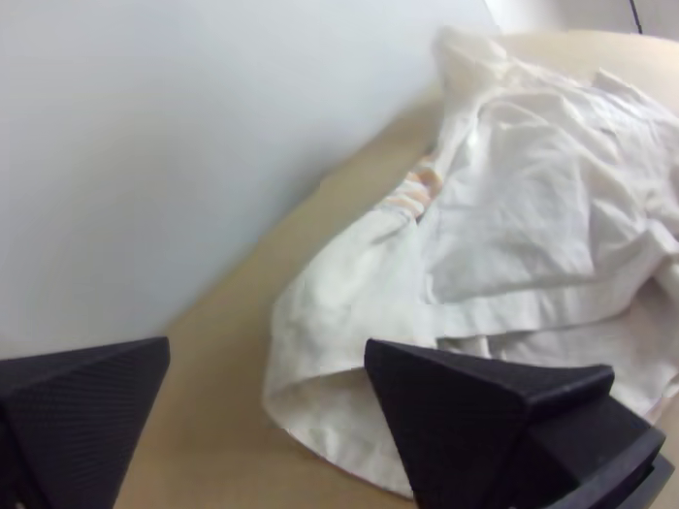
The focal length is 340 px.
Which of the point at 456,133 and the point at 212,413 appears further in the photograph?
the point at 456,133

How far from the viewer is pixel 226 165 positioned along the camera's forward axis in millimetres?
578

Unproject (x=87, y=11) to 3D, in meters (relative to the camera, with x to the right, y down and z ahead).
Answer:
(-0.412, -0.454, 0.348)

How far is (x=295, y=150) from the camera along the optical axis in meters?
0.643

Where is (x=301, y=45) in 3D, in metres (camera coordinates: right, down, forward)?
(-0.056, -0.426, 0.584)

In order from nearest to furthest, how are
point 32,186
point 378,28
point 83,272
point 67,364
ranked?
point 67,364 → point 32,186 → point 83,272 → point 378,28

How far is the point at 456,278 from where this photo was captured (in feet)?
0.782

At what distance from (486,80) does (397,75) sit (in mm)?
342

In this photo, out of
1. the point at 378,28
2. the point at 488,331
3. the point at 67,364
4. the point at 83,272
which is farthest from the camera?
the point at 378,28

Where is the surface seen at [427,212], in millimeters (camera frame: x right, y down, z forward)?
(92, -43, 339)

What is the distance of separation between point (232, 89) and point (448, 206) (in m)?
0.448

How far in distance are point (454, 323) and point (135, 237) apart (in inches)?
21.40

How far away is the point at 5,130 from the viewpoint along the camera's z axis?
1.083ft

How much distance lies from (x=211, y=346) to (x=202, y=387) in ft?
0.207

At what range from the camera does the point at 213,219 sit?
59.4 cm

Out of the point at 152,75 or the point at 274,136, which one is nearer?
the point at 152,75

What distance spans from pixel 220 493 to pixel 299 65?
699 mm

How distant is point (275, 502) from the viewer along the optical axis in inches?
8.10

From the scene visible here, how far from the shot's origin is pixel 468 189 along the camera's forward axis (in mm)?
332

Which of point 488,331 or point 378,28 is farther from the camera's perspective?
point 378,28

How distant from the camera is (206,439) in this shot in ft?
0.932

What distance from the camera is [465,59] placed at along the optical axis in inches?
17.03

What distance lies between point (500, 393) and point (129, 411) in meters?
0.086
